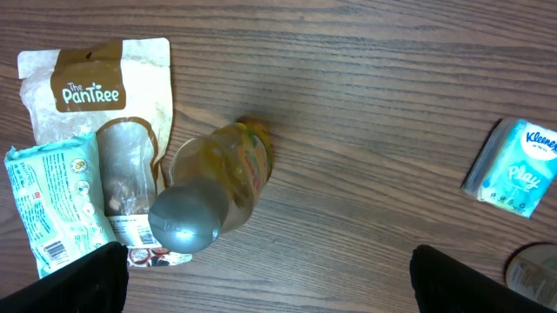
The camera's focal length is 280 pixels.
camera-to-blue-and-white tissue pack @ (514, 167) distance - 23 centimetres
camera-to-pixel (345, 293) distance - 30 centimetres
camera-to-pixel (350, 30) distance - 25 centimetres
